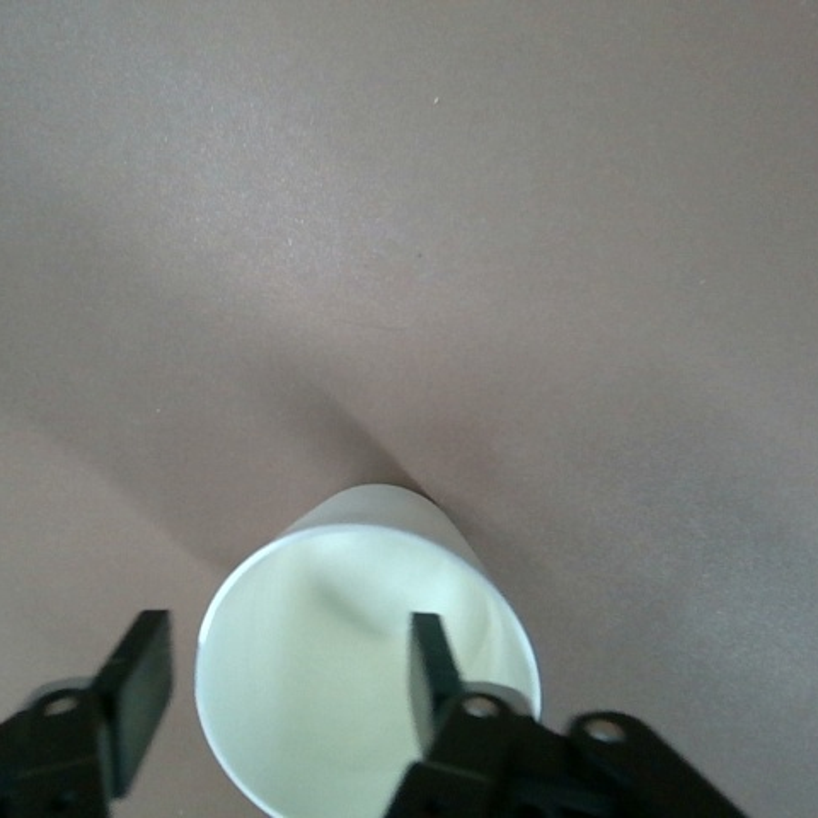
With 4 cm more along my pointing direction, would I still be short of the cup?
No
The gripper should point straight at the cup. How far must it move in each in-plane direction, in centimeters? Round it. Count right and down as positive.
(0, 2)
